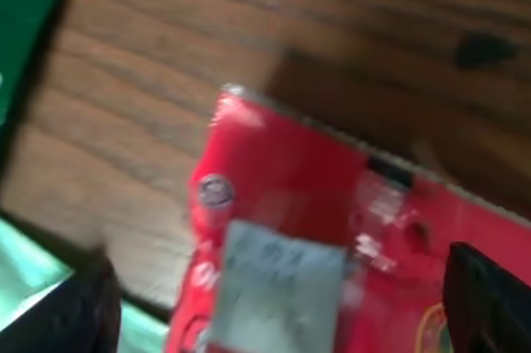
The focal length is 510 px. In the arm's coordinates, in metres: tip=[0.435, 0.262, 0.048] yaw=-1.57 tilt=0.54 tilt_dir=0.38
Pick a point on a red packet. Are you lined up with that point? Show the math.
Red packet: at (305, 190)
Where the gripper would land: (286, 272)
Error right in the picture ≈ 0.003 m
Error up in the picture ≈ 0.017 m
Picture right, in the arm's axes = (cos(yaw), sin(yaw)) = (cos(-1.57), sin(-1.57)) = (0.001, -1.000)
Picture up, in the arm's axes = (-sin(yaw), cos(yaw)) = (1.000, 0.001)
Move = error right * picture right + error up * picture up = 0.003 * (0.001, -1.000) + 0.017 * (1.000, 0.001) = (0.017, -0.003) m
Goal = tip + move = (0.435, 0.262) + (0.017, -0.003) = (0.452, 0.259) m
Length of the move = sqrt(0.017^2 + (-0.003)^2) = 0.017 m
Lined up (within 0.02 m)? 0.017 < 0.02, so yes
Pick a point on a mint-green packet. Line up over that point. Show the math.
Mint-green packet: at (7, 283)
Where the gripper would land: (286, 272)
Error right in the picture ≈ -0.091 m
Error up in the picture ≈ -0.015 m
Picture right, in the arm's axes = (cos(yaw), sin(yaw)) = (cos(-1.57), sin(-1.57)) = (0.001, -1.000)
Picture up, in the arm's axes = (-sin(yaw), cos(yaw)) = (1.000, 0.001)
Move = error right * picture right + error up * picture up = -0.091 * (0.001, -1.000) + (-0.015) * (1.000, 0.001) = (-0.015, 0.091) m
Goal = tip + move = (0.435, 0.262) + (-0.015, 0.091) = (0.420, 0.353) m
Length of the move = sqrt((-0.015)^2 + 0.091^2) = 0.092 m
Lined up already (within 0.02 m)? 0.092 >= 0.02, so no
